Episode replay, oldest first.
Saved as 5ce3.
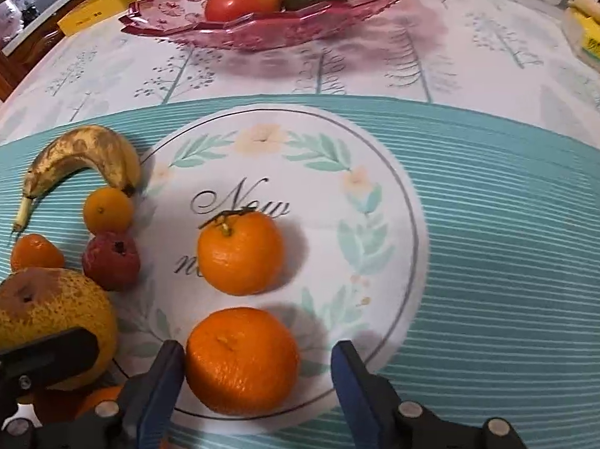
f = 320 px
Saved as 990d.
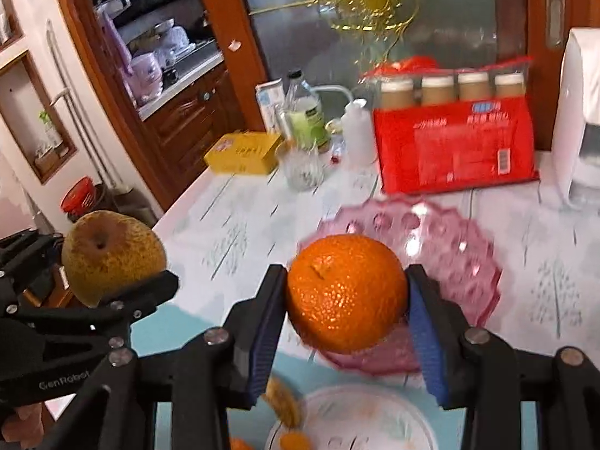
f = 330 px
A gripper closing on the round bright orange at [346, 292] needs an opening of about 4.2 centimeters.
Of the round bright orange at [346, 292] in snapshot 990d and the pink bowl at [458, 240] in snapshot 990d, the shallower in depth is the round bright orange.
